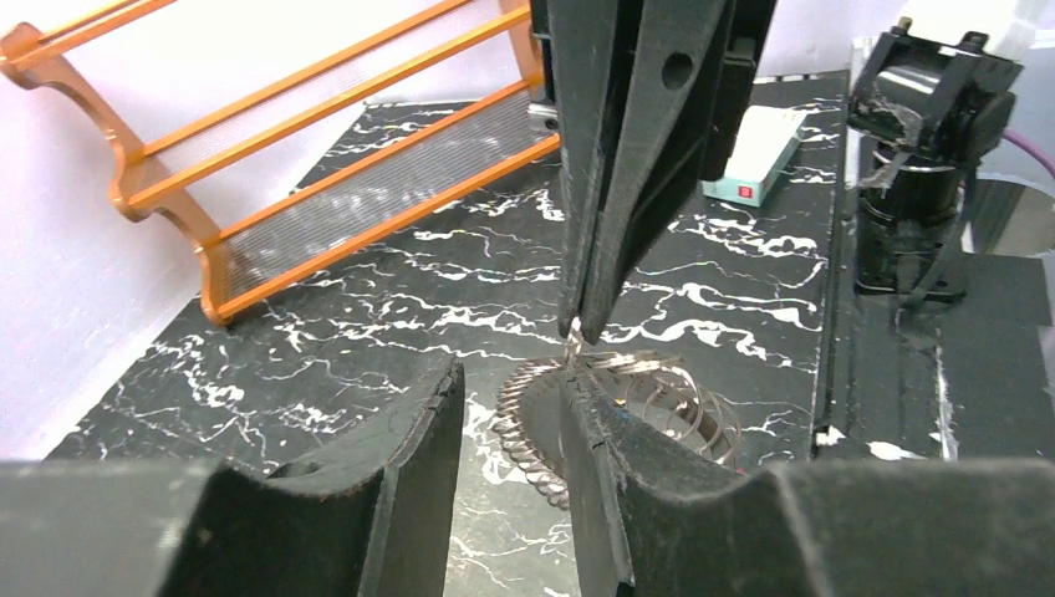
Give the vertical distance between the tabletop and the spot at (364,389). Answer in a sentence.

It's 0.0in up.

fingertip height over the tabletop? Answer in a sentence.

I'd estimate 9.7in.

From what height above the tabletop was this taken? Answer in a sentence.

The camera is at 14.4in.

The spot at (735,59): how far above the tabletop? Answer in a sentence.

It's 10.9in up.

